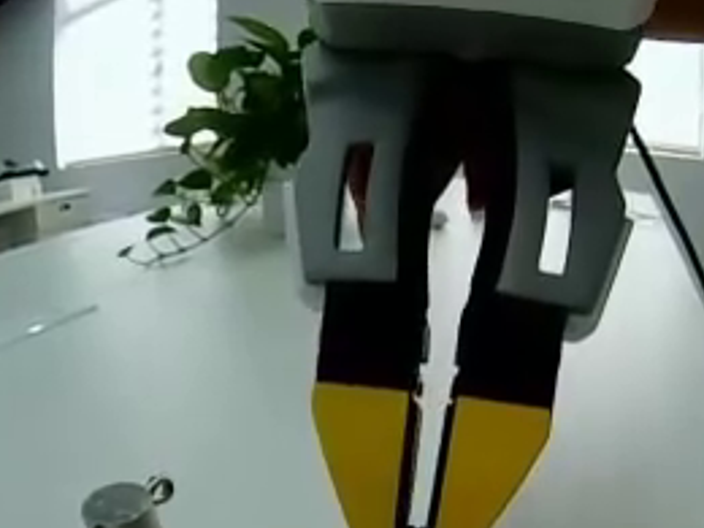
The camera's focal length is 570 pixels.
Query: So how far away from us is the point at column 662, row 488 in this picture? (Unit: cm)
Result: 21.7 cm
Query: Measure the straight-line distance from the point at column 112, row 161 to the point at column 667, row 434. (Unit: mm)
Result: 3795 mm
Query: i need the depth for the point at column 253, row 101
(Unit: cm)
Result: 81.9 cm
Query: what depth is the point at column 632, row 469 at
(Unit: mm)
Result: 233 mm
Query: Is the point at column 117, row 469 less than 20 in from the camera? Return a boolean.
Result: true
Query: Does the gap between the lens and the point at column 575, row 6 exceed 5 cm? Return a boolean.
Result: true
